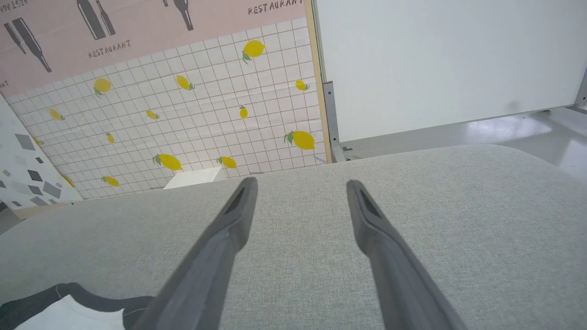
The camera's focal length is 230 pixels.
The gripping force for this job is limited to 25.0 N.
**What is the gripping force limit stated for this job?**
The gripping force limit for this job is 25.0 N.

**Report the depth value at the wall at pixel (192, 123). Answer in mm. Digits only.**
888

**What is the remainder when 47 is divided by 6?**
The remainder is 5.

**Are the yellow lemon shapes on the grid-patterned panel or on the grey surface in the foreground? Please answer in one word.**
Panel

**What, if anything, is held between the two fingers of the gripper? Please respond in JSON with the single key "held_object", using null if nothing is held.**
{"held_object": null}

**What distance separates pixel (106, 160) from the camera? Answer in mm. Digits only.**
990

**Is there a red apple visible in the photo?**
No, there is no red apple visible in the photo.

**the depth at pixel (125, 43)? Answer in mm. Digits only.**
749

